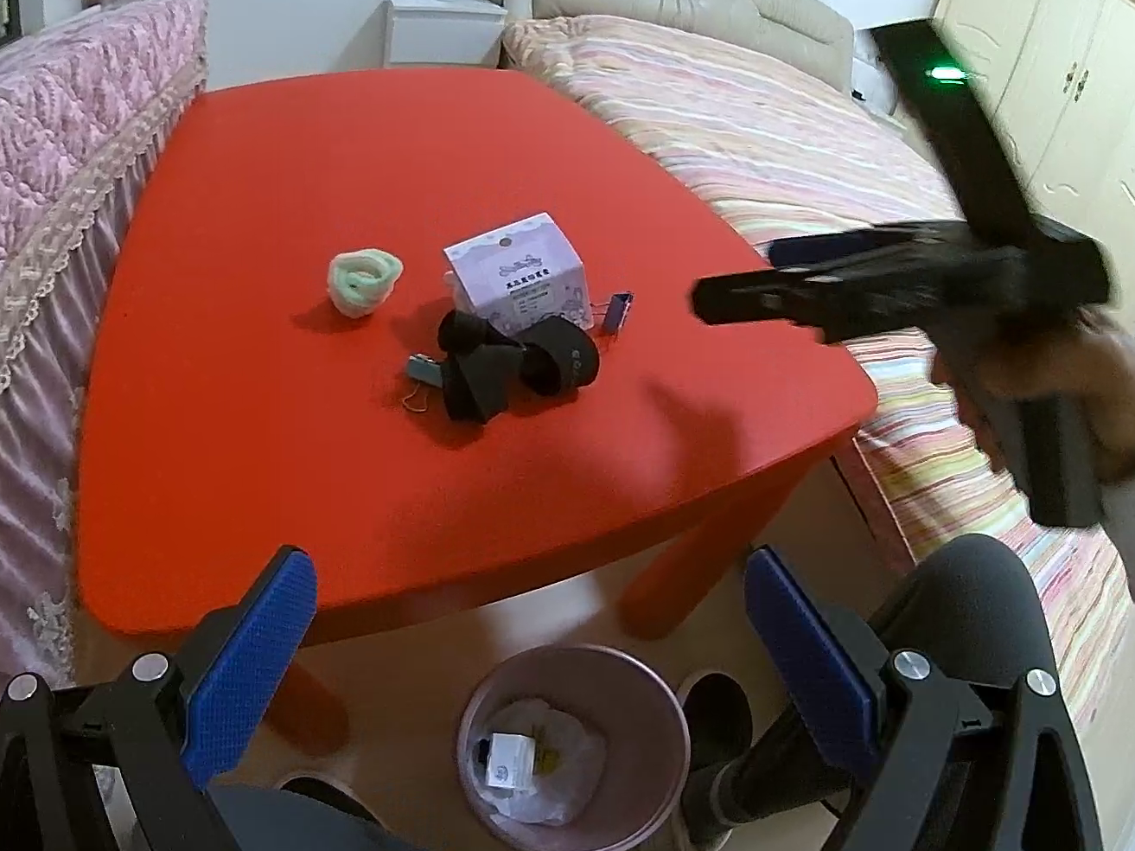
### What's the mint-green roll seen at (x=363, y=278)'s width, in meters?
0.042 m

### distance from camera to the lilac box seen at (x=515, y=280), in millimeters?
272 mm

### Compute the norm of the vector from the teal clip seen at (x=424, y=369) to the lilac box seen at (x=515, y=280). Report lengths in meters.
0.066 m

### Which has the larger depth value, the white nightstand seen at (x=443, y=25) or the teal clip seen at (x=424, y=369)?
the white nightstand

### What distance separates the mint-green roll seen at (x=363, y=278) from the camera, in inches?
11.1 in

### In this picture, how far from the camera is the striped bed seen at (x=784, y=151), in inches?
37.2 in

